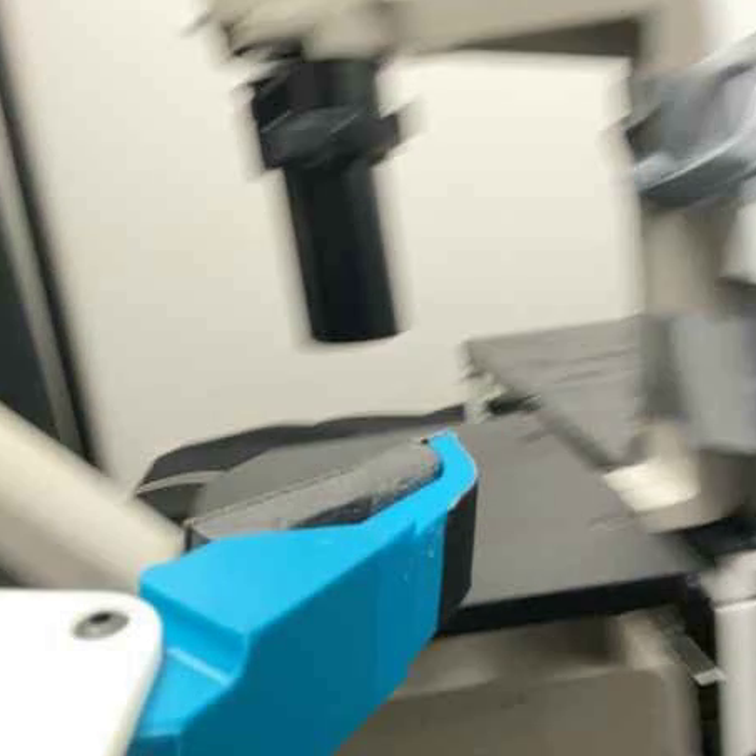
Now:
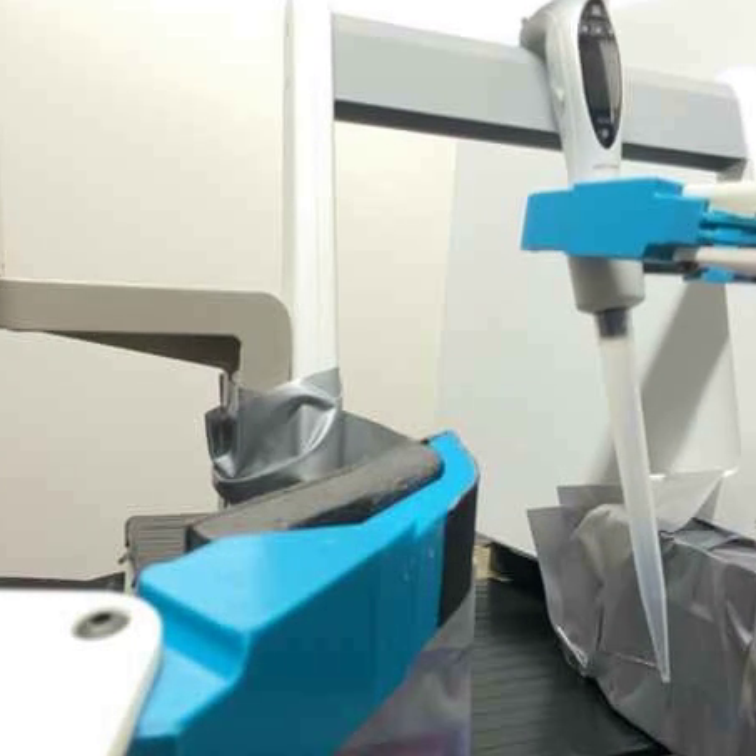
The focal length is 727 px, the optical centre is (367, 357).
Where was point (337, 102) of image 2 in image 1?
out of view
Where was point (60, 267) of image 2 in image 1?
hidden
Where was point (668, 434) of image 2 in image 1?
out of view
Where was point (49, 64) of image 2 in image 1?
out of view
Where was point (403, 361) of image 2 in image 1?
hidden
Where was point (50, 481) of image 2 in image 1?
hidden
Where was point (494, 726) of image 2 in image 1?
out of view
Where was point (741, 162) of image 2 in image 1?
out of view
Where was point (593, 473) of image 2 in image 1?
out of view
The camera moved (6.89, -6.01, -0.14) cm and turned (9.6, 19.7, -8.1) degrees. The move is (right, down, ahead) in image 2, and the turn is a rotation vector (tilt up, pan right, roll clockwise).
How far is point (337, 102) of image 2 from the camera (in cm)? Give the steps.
Same point in image 1: out of view, so can't triangulate
Estimated depth ≈ 36.0 cm
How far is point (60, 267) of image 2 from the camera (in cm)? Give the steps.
Same point in image 1: hidden, so can't triangulate
Estimated depth ≈ 104.8 cm
